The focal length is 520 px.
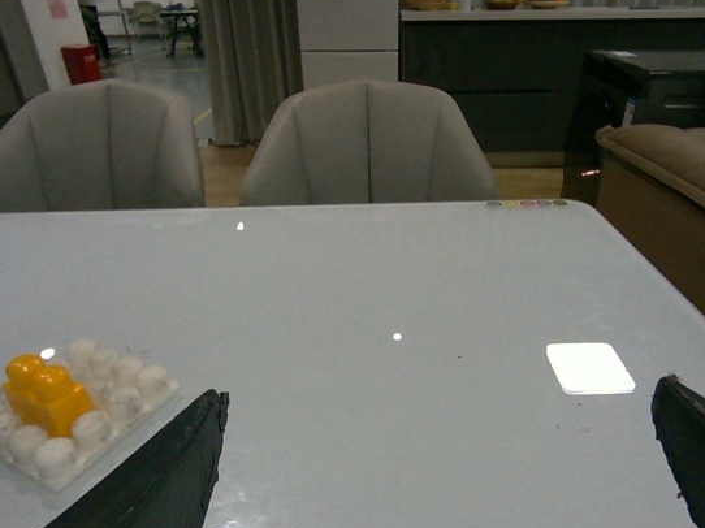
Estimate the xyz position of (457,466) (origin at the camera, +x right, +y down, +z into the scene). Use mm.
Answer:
(85, 164, 409)

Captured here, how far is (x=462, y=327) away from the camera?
1.912 feet

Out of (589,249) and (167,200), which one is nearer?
(589,249)

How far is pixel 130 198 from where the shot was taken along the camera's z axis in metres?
1.00

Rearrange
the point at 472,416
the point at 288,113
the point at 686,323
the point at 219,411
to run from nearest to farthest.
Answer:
the point at 219,411, the point at 472,416, the point at 686,323, the point at 288,113

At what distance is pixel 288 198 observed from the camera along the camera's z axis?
3.134 feet

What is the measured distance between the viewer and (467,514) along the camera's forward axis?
370mm

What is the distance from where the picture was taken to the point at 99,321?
62.0 centimetres

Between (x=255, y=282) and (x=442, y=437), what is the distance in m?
0.35

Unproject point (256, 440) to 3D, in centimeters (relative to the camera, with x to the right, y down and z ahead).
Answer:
(-8.1, 15.1, 44.1)

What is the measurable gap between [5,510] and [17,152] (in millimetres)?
820

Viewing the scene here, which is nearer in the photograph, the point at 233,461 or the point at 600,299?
the point at 233,461

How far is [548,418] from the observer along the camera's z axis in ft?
1.48

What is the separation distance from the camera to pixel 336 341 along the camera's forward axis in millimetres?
567

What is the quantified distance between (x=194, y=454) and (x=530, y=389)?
453 mm

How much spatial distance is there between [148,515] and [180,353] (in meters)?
0.51

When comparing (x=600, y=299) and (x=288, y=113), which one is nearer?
(x=600, y=299)

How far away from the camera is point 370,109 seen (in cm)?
94.2

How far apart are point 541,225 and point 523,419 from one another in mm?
447

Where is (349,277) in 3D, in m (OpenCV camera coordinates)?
(-0.004, 0.019, 0.695)

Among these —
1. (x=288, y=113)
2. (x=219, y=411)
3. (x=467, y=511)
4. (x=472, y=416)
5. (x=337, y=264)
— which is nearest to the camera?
(x=219, y=411)

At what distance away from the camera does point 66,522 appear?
0.07 meters

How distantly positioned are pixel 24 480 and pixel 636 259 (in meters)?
0.75
